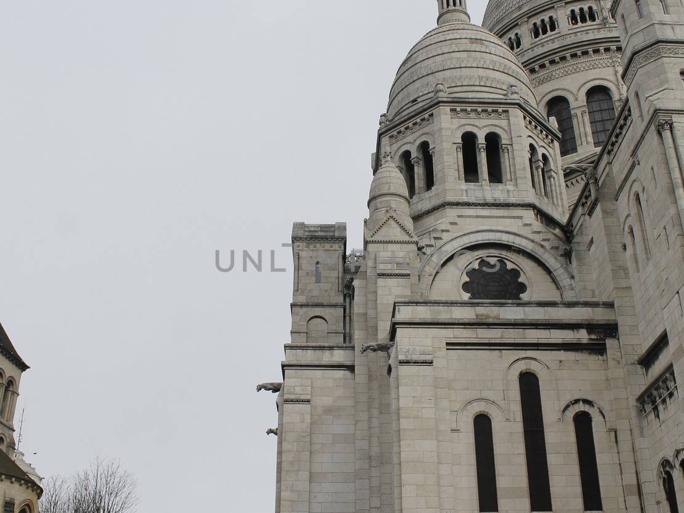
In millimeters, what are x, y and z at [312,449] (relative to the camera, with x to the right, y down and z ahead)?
(-899, 5994, 25194)

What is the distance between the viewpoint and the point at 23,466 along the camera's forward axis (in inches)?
2460

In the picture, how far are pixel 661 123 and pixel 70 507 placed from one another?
140 feet

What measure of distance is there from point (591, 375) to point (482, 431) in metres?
3.61

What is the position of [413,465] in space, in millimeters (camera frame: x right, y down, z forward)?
(1878, 5454, 21117)

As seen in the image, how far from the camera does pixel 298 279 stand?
30.7 meters

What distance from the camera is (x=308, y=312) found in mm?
29927

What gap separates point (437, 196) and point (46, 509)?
3780 cm

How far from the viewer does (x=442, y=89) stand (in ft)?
104

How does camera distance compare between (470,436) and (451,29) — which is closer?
(470,436)

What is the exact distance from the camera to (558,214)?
31211mm

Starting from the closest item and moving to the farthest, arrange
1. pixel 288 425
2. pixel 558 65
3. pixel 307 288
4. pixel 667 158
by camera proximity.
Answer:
pixel 667 158 < pixel 288 425 < pixel 307 288 < pixel 558 65

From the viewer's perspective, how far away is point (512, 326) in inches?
924

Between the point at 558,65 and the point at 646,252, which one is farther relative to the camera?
the point at 558,65

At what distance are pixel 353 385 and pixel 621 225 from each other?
9797 mm

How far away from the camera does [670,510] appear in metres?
19.9

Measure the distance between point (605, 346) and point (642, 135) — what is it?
20.1ft

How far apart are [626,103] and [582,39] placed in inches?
824

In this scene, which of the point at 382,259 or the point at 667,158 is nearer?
the point at 667,158

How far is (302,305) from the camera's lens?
30.0 m

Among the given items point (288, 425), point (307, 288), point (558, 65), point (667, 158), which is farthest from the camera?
point (558, 65)

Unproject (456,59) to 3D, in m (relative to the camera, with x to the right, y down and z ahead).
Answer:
(4.73, -8.12, 33.22)

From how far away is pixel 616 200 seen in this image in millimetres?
24570
